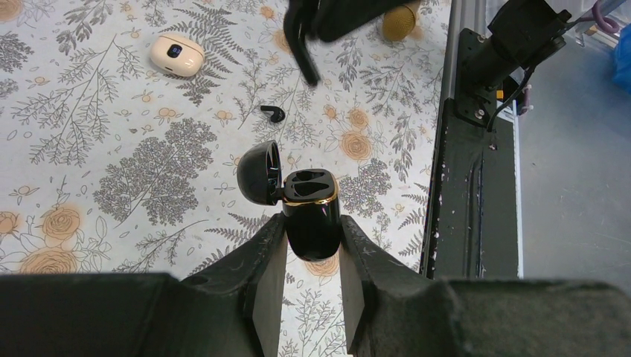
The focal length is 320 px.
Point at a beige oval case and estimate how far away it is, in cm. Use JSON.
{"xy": [182, 66], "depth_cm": 34.9}
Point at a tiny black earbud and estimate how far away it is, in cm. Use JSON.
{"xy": [277, 118], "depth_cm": 37.4}
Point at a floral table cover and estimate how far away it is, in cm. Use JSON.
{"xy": [128, 137], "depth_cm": 32.1}
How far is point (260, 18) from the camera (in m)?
0.435
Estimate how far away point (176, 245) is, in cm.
29.6
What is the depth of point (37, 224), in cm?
27.0
